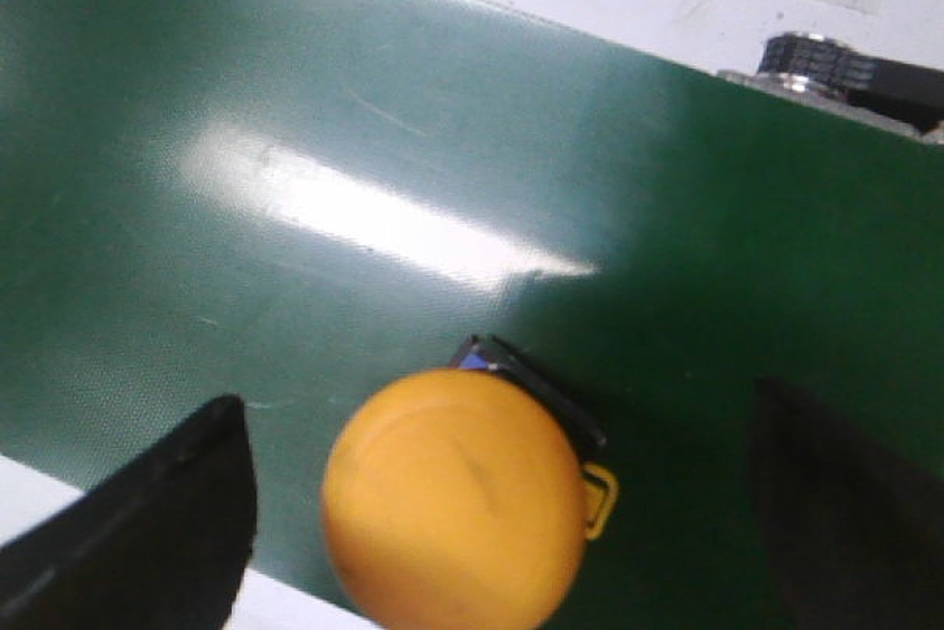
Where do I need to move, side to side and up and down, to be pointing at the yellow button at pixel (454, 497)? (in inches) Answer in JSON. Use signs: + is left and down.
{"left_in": 0.3, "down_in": 0.2}
